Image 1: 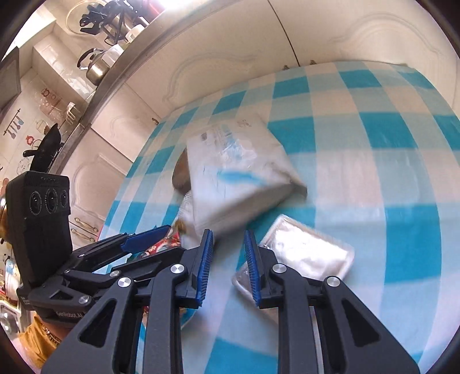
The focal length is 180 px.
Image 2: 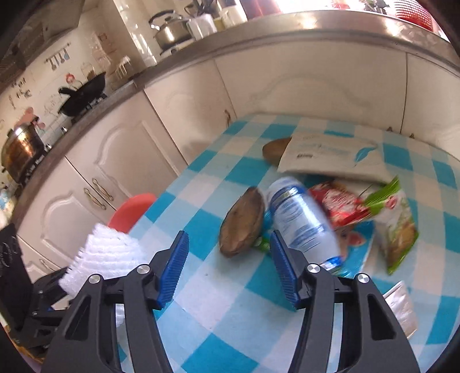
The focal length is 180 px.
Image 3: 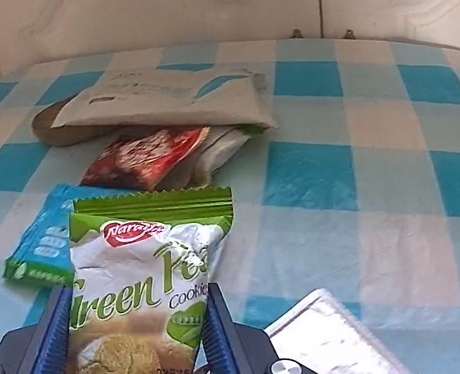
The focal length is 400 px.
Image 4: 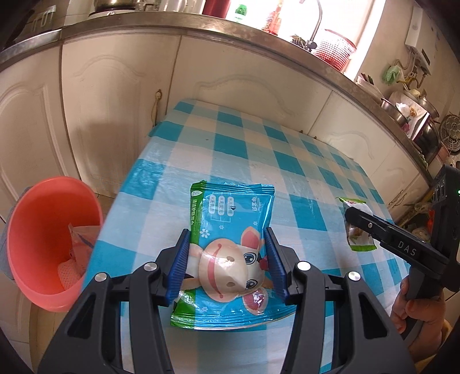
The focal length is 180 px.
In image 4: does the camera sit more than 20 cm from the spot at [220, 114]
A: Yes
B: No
A
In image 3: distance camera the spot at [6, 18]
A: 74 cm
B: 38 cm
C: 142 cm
B
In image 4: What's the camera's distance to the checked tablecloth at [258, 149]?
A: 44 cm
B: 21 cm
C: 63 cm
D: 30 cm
D
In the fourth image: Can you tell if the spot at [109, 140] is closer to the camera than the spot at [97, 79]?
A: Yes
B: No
B
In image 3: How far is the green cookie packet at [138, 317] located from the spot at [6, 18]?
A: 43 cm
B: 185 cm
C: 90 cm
A
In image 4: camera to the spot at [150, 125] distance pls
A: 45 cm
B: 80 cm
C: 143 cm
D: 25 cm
A
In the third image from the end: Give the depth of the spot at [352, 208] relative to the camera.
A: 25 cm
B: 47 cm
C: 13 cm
C
